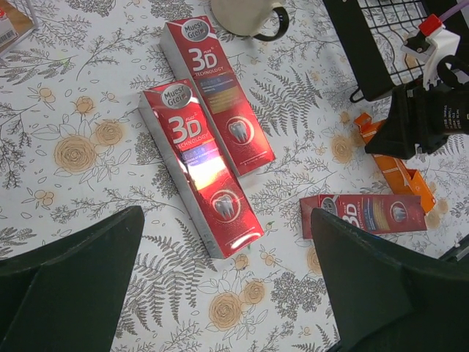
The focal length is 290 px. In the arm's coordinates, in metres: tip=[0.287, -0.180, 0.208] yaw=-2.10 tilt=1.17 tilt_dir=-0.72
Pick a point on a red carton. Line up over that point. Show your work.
Red carton: pixel (214, 198)
Where the gripper would land: (158, 234)
Gap right in the picture ≈ 0.048 m
Gap up in the picture ≈ 0.037 m
Picture right, in the arm's axes = (cos(yaw), sin(yaw)) = (cos(-2.10), sin(-2.10)) = (-0.505, -0.863)
Picture up, in the arm's axes = (-sin(yaw), cos(yaw)) = (0.863, -0.505)
Move = gap right × picture right + gap up × picture up = 0.048 × (-0.505, -0.863) + 0.037 × (0.863, -0.505) = (0.008, -0.060) m
Goal = tip + move = (0.287, -0.180) + (0.008, -0.060) = (0.295, -0.240) m
Distance to move = √(0.008² + (-0.060)²) = 0.061 m
Lined up to begin with (within 0.02 m)? 0.061 ≥ 0.02, so no
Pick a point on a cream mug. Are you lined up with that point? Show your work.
Cream mug: pixel (243, 17)
Where the gripper would land: (158, 234)
Gap right in the picture ≈ 0.081 m
Gap up in the picture ≈ 0.276 m
Picture right, in the arm's axes = (cos(yaw), sin(yaw)) = (cos(-2.10), sin(-2.10)) = (-0.505, -0.863)
Picture up, in the arm's axes = (-sin(yaw), cos(yaw)) = (0.863, -0.505)
Move = gap right × picture right + gap up × picture up = 0.081 × (-0.505, -0.863) + 0.276 × (0.863, -0.505) = (0.197, -0.209) m
Goal = tip + move = (0.287, -0.180) + (0.197, -0.209) = (0.484, -0.389) m
Distance to move = √(0.197² + (-0.209)²) = 0.287 m
Lined up (within 0.02 m)? 0.287 ≥ 0.02, so no
